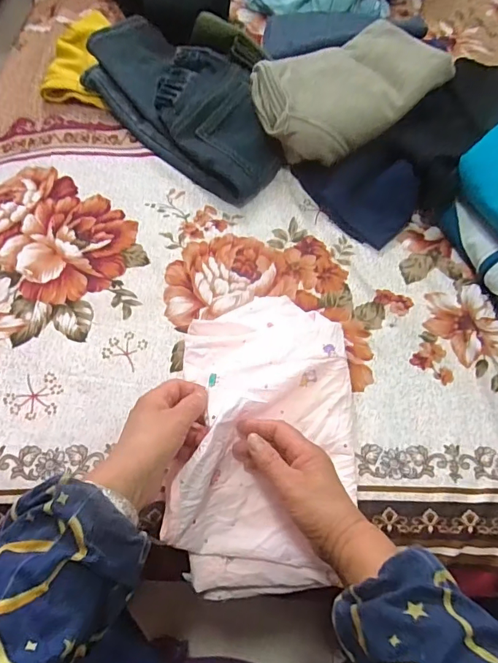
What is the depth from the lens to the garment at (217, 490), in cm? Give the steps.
Edge pixels: (285, 298), (247, 597)
Actual size across the line of sight: about 30.5 cm
Apparent size = sqrt((285 - 247)^2 + (597 - 298)^2) = 301 px
Focal length: about 460 px
Distance from the camera = focal length * actual size / apparent size = 460 * 30.5 / 301 = 46.6 cm
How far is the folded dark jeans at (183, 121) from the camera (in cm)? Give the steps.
Edge pixels: (91, 35), (279, 169)
Actual size across the line of sight: about 35.7 cm
Apparent size = sqrt((279 - 91)^2 + (169 - 35)^2) = 231 px
Distance from the camera = focal length * actual size / apparent size = 460 * 35.7 / 231 = 71.1 cm
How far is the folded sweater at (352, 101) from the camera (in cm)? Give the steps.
Edge pixels: (260, 123), (451, 56)
Actual size across the line of sight: about 30.4 cm
Apparent size = sqrt((451 - 260)^2 + (123 - 56)^2) = 202 px
Distance from the camera = focal length * actual size / apparent size = 460 * 30.4 / 202 = 69.2 cm
